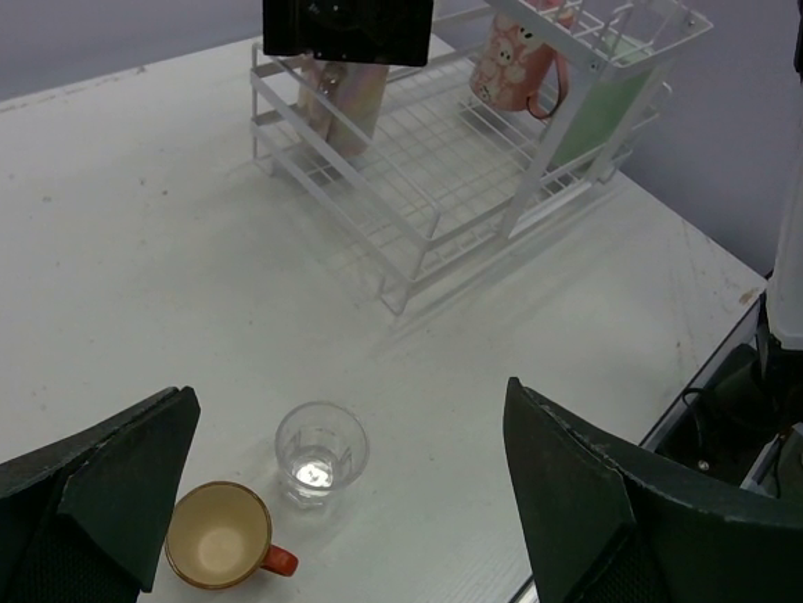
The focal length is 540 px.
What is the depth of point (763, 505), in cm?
6.2
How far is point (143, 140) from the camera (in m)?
0.586
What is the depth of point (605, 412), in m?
0.507
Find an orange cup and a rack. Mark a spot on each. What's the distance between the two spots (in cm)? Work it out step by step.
Orange cup: pixel (218, 544), depth ≈ 33.6 cm
Rack: pixel (454, 176), depth ≈ 65.7 cm
Offset across the image ≈ 37.9 cm
Depth offset = 65.7 − 33.6 = 32.1 cm
Total distance = √(offset across the image² + depth offset²) = √(37.9² + 32.1²) = 49.7 cm
